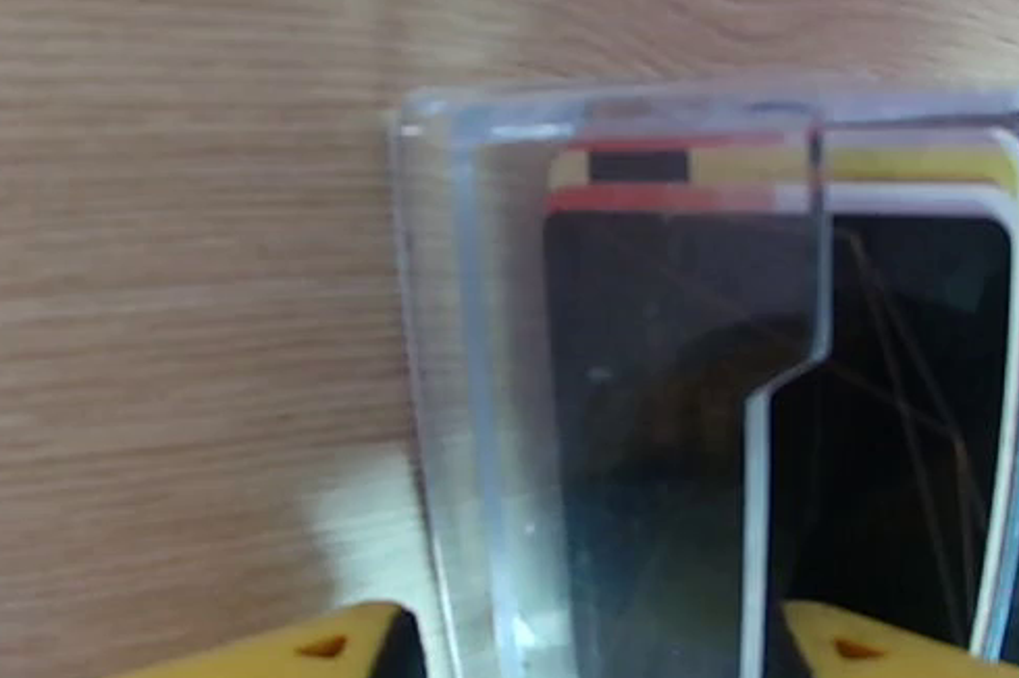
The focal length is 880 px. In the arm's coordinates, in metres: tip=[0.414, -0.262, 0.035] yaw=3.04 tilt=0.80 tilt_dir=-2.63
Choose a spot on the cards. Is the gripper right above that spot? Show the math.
Cards: at (672, 435)
Spot straight below the gripper: (500, 584)
Gap right in the image: about 0.009 m
Gap up in the image: about 0.024 m
Image right, in the arm's axes = (cos(yaw), sin(yaw)) = (cos(3.04), sin(3.04)) = (-0.995, 0.101)
Image up, in the arm's axes = (-sin(yaw), cos(yaw)) = (-0.101, -0.995)
Move = gap right * image right + gap up * image up = 0.009 * (-0.995, 0.101) + 0.024 * (-0.101, -0.995) = (-0.011, -0.023) m
Target = tip + move = (0.414, -0.262) + (-0.011, -0.023) = (0.403, -0.285) m
Length of the move = sqrt((-0.011)^2 + (-0.023)^2) = 0.025 m
Lined up (within 0.02 m)? 0.025 >= 0.02, so no
